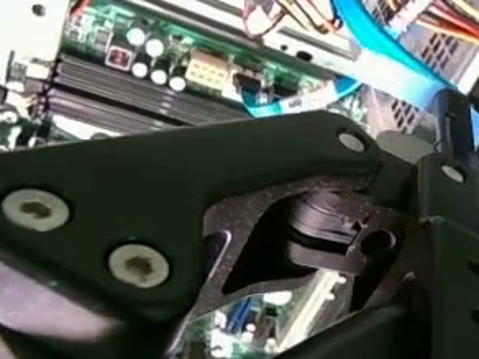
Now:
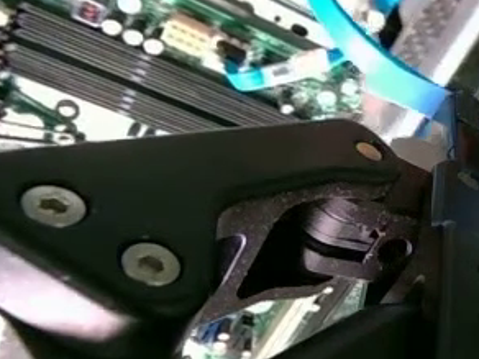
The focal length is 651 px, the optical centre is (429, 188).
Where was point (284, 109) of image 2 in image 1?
hidden
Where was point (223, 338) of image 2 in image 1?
[250, 329]
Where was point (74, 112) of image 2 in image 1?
hidden
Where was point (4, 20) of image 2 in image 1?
[47, 72]
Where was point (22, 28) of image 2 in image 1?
[60, 76]
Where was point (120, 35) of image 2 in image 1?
[148, 75]
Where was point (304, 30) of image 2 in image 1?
[308, 55]
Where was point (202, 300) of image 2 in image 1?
on the gripper
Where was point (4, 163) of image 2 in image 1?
on the gripper
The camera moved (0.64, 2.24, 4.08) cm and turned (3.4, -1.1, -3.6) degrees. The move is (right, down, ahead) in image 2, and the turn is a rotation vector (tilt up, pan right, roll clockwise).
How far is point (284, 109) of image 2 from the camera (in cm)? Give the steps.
Match in image 1: hidden, so can't triangulate
Estimated depth ≈ 32.1 cm
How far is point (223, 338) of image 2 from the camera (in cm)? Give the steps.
Match in image 1: (250, 329)
Lens distortion: small
Corrected for the turn = (250, 329) rotated by (-3.4, 1.1, 3.6) degrees = (251, 358)
Shift in x = 251 - 223 = 28 px
Pixels from centre = 251 - 429 = -178 px
Depth = (focal length × move right - pixels from centre × move ahead) / shift = (651 × 0.64 - (-178) × 4.08) / 28 = (416.64 - (-726.24)) / 28 = 1142.88 / 28 = 40.8 cm
